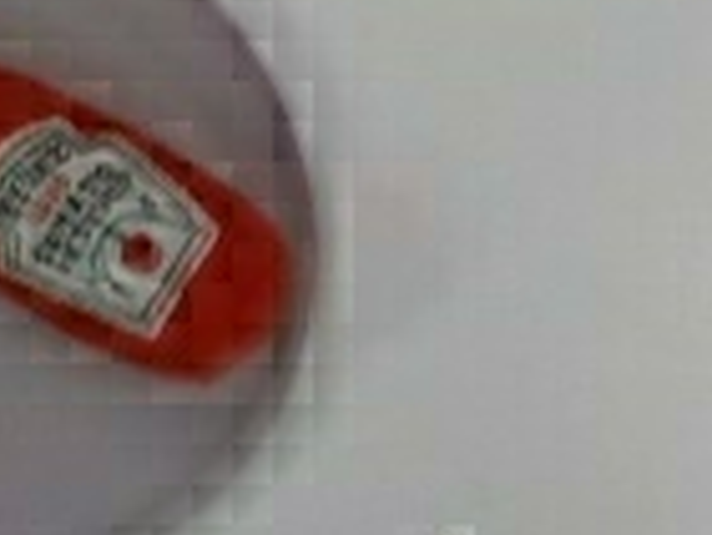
What's the 3D distance the point at (507, 315) to the point at (224, 335) in millimetres? Answer: 109
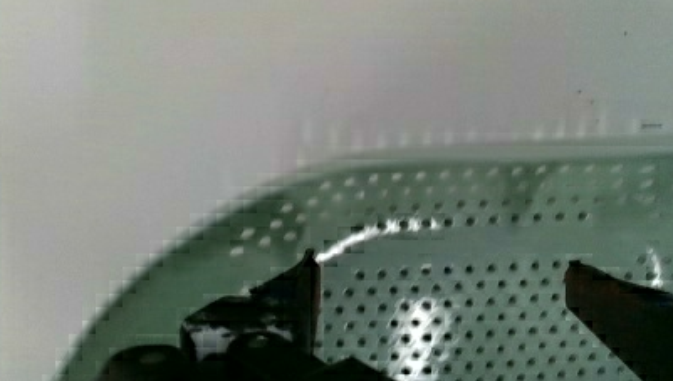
What's the 3D distance the point at (249, 203) to the point at (522, 177) in millimetres? Answer: 109
